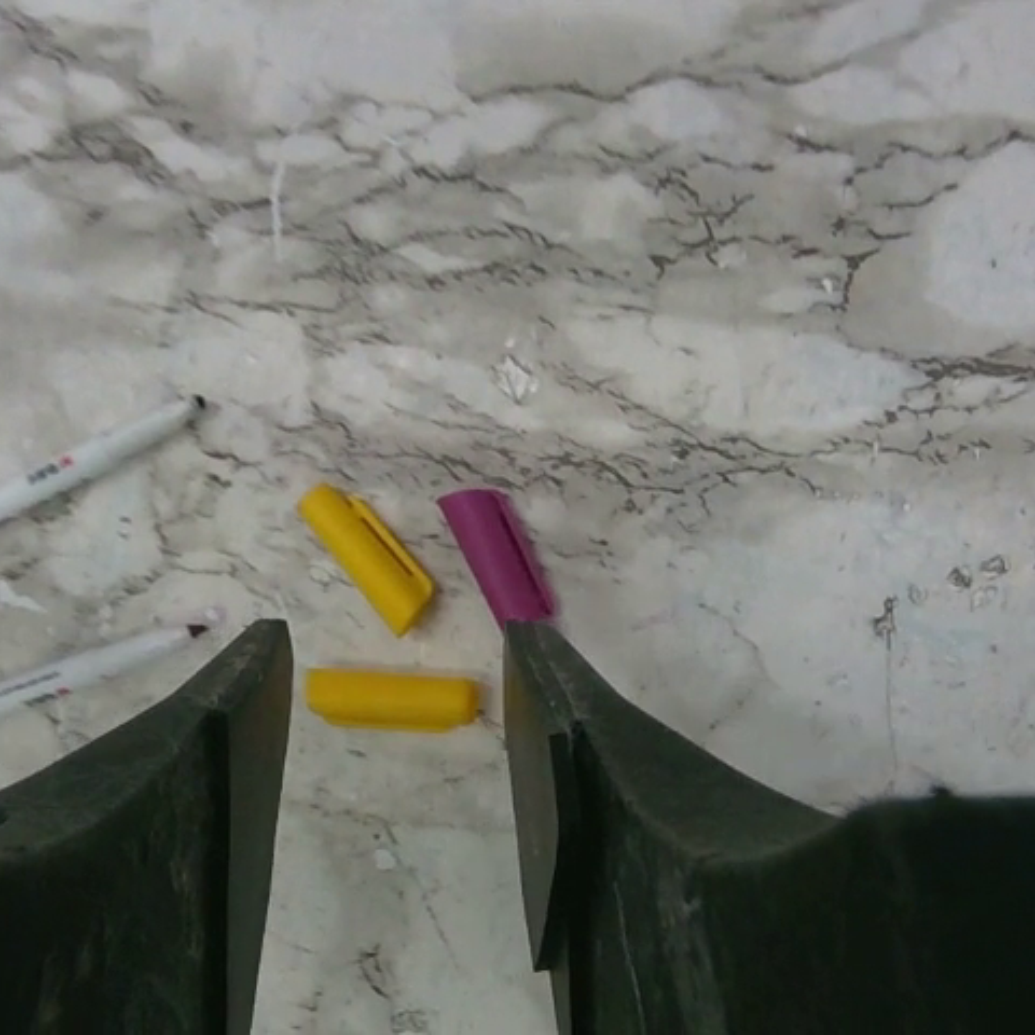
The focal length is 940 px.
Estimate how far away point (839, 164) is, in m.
0.20
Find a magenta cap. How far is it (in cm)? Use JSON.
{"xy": [497, 553], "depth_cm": 21.7}
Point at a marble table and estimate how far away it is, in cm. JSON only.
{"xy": [859, 302], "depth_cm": 20.3}
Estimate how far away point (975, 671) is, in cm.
19.6
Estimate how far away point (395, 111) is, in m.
0.23
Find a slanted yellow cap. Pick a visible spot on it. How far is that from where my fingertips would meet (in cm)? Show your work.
Where the fingertips would meet: at (399, 639), depth ≈ 14.9 cm
Slanted yellow cap: at (369, 557), depth ≈ 22.7 cm
Forward = object depth - fingertip depth = 22.7 - 14.9 = 7.8 cm
Right of the fingertips ≈ -1.1 cm
Down from the fingertips ≈ -1.0 cm
Distance = sqrt(forward^2 + right^2 + down^2) = sqrt(7.8^2 + (-1.1)^2 + (-1.0)^2) = 7.9 cm
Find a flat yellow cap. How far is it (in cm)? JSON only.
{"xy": [391, 695], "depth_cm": 22.6}
